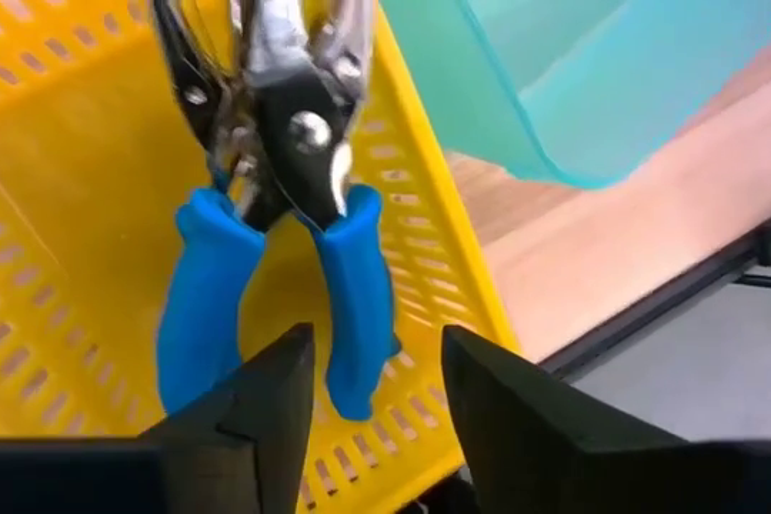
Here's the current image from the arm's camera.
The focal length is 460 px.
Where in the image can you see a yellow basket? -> (34, 214)
